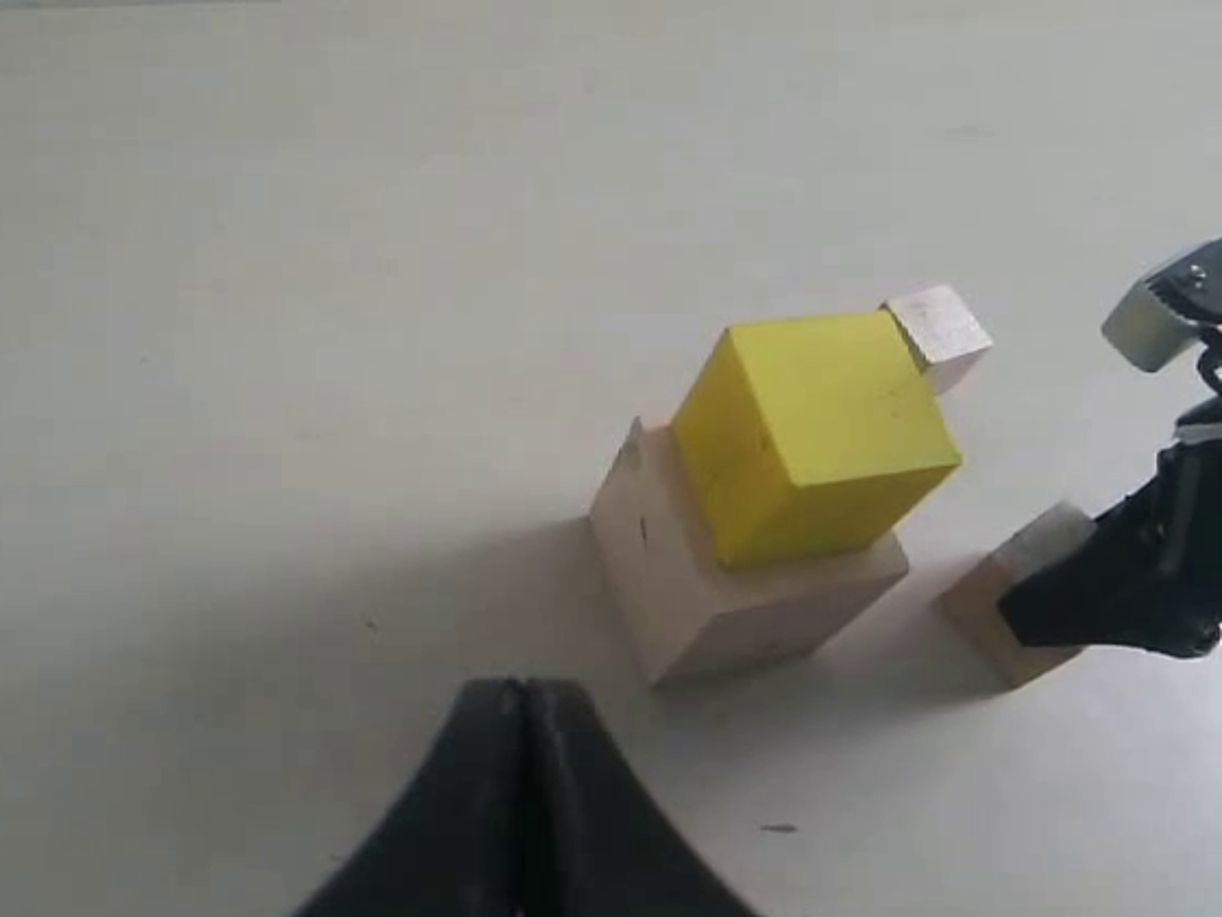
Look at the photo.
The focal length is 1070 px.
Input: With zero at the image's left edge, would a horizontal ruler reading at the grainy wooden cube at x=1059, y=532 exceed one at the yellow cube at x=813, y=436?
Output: Yes.
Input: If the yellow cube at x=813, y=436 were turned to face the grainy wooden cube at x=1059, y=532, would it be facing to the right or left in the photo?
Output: Right.
